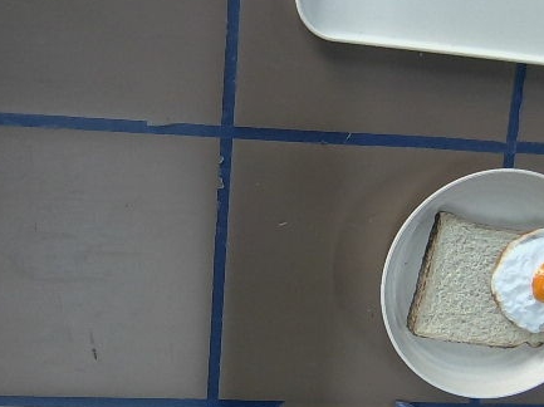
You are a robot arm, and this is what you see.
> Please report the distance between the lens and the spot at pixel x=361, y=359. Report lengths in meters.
0.516
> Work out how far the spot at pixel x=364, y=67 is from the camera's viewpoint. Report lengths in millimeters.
484
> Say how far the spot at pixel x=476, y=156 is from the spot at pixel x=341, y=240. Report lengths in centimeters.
13.5
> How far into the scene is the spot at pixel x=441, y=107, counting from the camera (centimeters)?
49.5
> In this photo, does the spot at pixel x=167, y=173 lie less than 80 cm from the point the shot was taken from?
yes
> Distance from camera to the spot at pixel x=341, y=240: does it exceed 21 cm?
yes
